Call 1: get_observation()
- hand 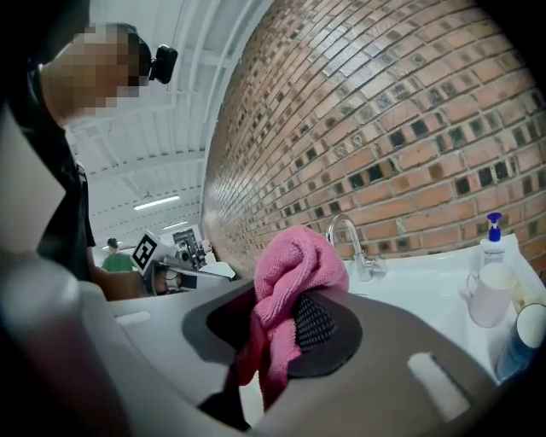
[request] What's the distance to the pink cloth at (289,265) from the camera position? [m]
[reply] 0.087 meters
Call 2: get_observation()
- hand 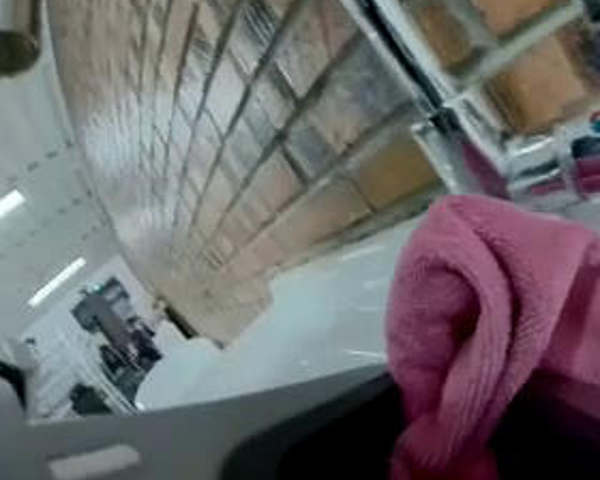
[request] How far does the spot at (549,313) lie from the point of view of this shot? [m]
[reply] 0.061 meters
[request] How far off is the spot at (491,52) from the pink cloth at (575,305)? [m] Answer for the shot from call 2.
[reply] 0.157 meters
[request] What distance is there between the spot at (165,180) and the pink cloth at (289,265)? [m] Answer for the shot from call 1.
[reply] 3.788 meters
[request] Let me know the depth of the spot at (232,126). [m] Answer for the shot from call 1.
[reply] 0.994 meters
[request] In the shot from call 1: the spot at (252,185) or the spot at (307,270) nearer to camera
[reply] the spot at (307,270)
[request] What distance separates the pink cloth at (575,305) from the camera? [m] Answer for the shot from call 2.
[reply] 0.062 meters
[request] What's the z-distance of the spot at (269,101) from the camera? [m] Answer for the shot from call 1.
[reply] 0.583 meters
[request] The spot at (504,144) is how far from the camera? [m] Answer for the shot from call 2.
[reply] 0.111 meters
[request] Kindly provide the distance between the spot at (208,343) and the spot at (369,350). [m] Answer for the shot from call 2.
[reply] 2.383 meters
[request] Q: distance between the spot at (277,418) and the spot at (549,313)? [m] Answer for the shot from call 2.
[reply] 0.067 meters
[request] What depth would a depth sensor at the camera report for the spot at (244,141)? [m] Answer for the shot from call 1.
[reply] 0.888 meters
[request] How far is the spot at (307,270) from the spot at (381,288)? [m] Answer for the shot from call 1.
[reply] 0.426 meters
